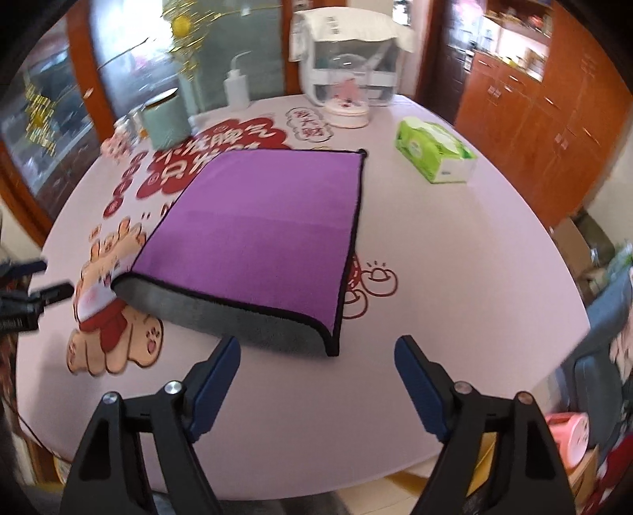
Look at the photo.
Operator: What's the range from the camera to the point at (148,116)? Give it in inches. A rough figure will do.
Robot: 15 inches.
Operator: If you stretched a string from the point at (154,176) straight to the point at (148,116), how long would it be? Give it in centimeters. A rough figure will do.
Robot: 16 centimeters.
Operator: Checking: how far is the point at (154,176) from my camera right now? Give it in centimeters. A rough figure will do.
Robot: 40 centimeters.
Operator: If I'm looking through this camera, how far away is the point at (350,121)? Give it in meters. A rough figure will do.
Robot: 0.46 meters.
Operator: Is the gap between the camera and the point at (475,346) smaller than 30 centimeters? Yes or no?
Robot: Yes.
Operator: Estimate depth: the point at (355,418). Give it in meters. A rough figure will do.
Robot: 0.19 meters.
